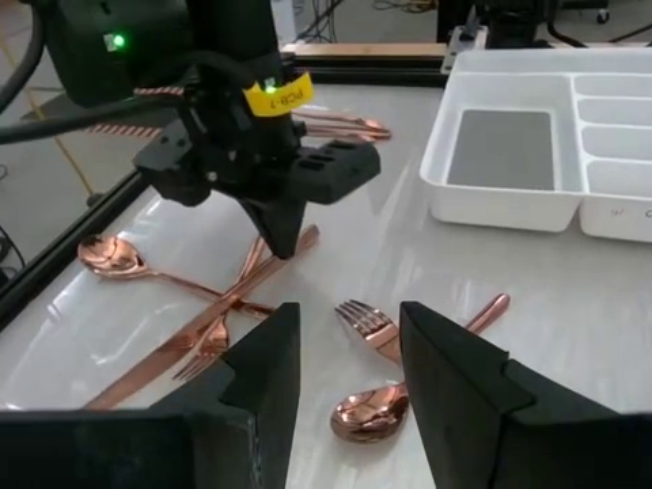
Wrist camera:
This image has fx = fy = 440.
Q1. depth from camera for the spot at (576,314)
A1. 30.7 cm.

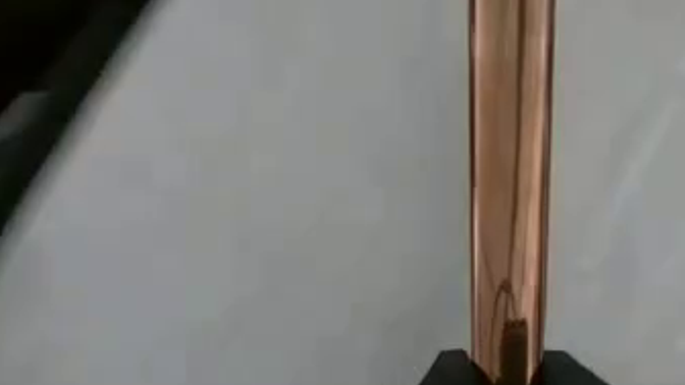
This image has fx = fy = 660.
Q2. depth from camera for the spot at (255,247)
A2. 15.9 cm.

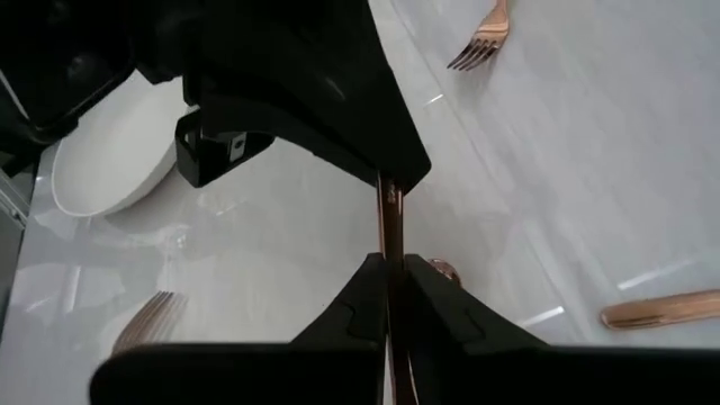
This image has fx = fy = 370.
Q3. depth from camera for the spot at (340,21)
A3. 11.2 cm.

